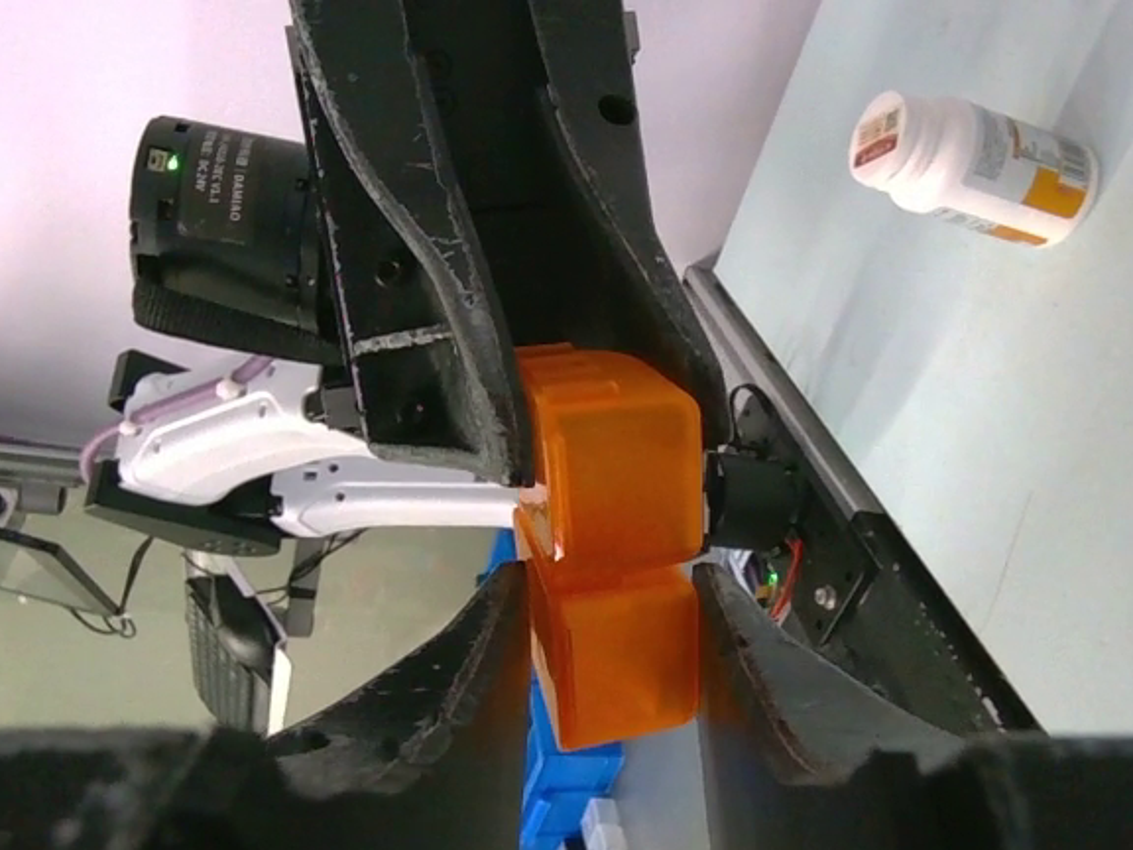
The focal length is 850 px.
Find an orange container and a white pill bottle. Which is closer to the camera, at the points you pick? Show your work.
Orange container: at (610, 510), depth ~ 11.9 cm
White pill bottle: at (976, 168), depth ~ 35.8 cm
Comparison: 11.9 < 35.8
Closer to the camera: orange container
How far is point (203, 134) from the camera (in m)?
0.245
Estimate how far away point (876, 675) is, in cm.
47.6
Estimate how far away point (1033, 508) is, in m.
0.392
